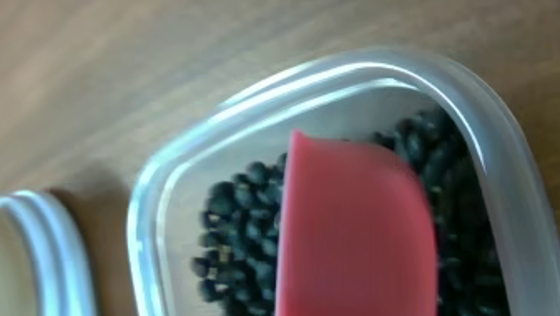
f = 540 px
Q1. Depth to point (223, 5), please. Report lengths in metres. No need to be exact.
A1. 0.29m

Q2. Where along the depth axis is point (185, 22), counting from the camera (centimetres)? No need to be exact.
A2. 32cm

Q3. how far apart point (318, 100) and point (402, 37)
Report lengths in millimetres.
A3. 73mm

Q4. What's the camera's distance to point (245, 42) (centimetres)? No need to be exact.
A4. 28cm

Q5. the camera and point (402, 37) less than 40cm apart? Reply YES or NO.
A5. YES

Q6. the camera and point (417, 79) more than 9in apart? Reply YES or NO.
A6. NO

